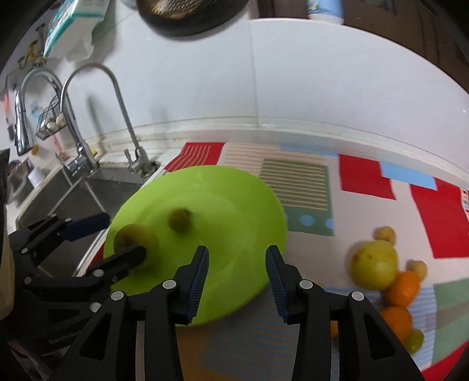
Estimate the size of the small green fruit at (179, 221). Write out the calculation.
True size: about 3.0 cm
Opposite edges: (179, 233), (180, 208)
Size in the image = sqrt((180 - 179)^2 + (233 - 208)^2) = 25 px
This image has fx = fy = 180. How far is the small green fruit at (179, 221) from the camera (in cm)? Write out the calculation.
Distance from the camera = focal length * true size / size in the image = 180 * 3.0 / 25 = 21.6 cm
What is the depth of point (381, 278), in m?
0.11
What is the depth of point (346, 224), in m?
0.19
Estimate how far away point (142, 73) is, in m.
0.28
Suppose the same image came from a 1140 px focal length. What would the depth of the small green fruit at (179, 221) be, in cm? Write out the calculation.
Distance from the camera = focal length * true size / size in the image = 1140 * 3.0 / 25 = 136.8 cm
